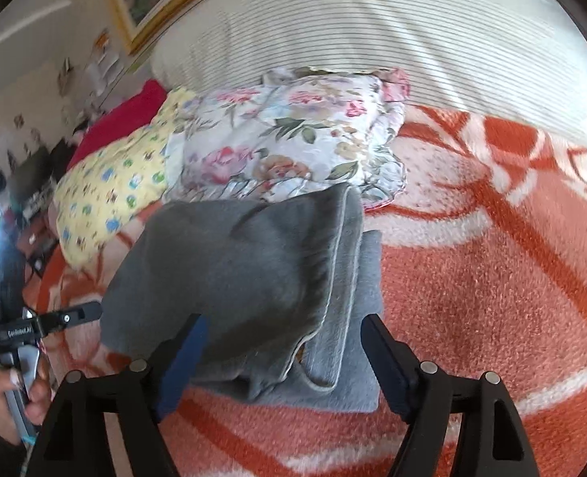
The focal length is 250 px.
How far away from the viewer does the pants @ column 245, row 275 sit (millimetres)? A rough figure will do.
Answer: 189mm
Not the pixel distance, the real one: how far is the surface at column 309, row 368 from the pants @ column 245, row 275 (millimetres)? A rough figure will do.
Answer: 86mm
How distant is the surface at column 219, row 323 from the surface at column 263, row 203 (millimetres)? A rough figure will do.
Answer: 143mm
